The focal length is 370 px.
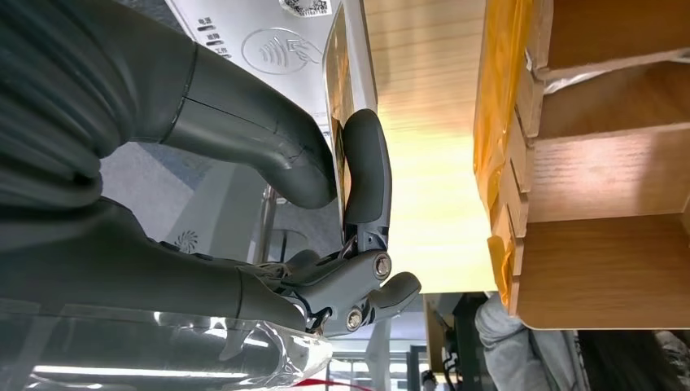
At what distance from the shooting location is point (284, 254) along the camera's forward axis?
5.354 ft
